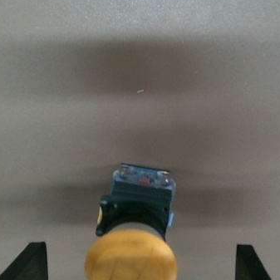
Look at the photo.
Please report the distance between the fingertips and the yellow button at (x=131, y=263).
Approximately 3.5cm

